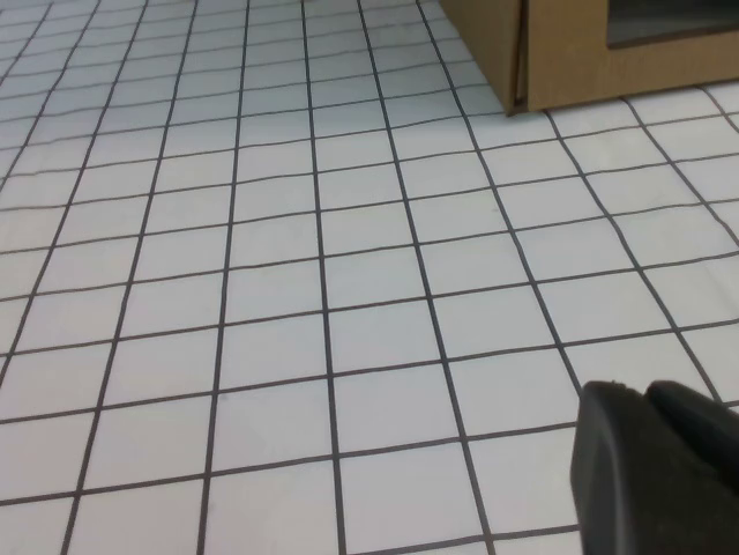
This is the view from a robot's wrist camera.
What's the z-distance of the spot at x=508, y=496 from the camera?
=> About 241 millimeters
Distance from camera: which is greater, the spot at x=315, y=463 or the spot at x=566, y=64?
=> The spot at x=566, y=64
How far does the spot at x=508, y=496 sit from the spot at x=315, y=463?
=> About 69 millimeters
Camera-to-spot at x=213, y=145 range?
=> About 436 millimeters
